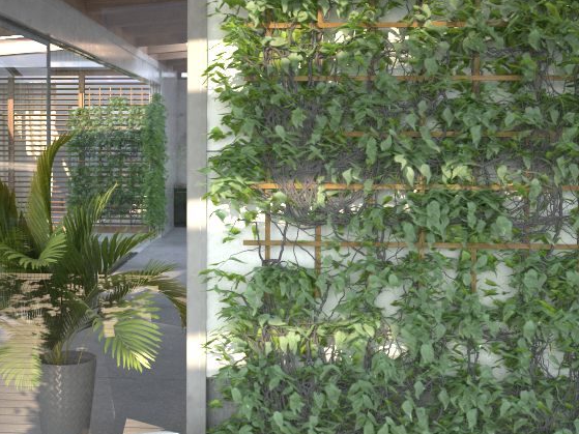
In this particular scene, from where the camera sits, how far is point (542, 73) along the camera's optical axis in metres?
3.60

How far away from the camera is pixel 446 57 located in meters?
3.60

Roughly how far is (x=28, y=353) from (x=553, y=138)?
2.30 m

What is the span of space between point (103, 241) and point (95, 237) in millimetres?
35

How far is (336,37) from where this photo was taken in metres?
3.72

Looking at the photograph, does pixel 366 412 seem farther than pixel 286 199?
Yes

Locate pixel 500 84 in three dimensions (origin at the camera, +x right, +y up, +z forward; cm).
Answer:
(81, 51, 361)

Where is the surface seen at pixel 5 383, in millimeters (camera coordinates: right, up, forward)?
(-1208, -712, 3851)

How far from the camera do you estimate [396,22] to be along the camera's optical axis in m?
3.58

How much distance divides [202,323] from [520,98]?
154 cm

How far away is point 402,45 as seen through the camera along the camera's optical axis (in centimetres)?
357

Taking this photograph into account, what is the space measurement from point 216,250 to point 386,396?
0.89m

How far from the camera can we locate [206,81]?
146 inches

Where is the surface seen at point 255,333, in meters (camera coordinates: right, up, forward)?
(-0.14, -0.46, 3.70)

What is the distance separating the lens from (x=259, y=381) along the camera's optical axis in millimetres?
3711

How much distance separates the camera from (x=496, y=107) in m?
3.59

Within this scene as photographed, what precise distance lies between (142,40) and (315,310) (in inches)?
51.3

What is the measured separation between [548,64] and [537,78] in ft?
0.31

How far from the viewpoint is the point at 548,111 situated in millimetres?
3578

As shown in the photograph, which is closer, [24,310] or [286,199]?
[286,199]

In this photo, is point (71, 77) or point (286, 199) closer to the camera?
point (286, 199)
